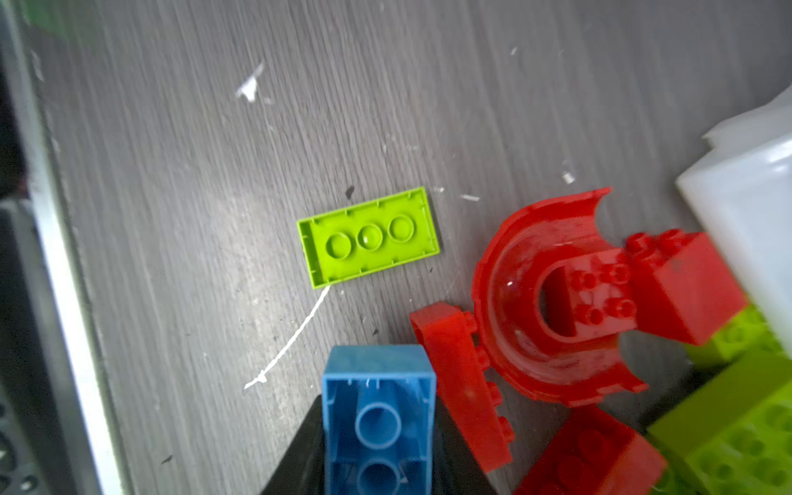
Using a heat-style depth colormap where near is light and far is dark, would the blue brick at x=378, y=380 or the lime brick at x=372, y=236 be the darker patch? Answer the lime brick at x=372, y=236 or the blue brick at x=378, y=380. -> The lime brick
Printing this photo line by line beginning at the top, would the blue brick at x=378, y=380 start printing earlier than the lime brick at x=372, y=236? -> No
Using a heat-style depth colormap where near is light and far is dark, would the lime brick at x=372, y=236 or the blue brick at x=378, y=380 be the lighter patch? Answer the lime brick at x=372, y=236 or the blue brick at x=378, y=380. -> The blue brick
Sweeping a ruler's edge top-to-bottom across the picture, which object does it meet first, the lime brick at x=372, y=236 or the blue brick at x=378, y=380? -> The lime brick
